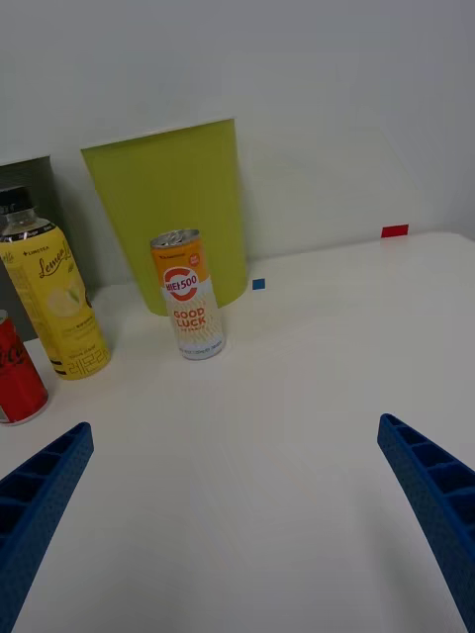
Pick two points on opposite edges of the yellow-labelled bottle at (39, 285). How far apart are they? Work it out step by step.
True span ≈ 6.4 cm
Endpoints: (19, 295), (77, 267)
Span in pixels = √((77 - 19)² + (295 - 267)²) = 64 px
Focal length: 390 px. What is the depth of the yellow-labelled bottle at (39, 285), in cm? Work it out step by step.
Distance = focal length × true span / span in pixels = 390 × 6.4 / 64 = 39.0 cm
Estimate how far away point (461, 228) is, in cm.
65.9
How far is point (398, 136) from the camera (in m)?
0.58
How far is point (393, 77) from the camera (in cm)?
54.4
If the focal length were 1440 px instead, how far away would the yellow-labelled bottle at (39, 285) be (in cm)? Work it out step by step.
Distance = focal length × true span / span in pixels = 1440 × 6.4 / 64 = 144.0 cm
